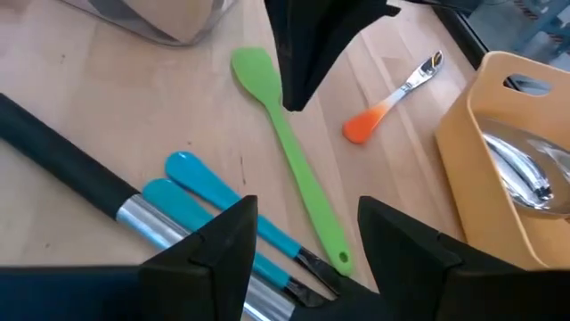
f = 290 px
Pushed sideways the long way to the frame's border, which border does the bin near <522, 152> hit, left or right? Left.
Turn this picture through a full turn: is the bin near <522, 152> then on the left or right of it? Right.
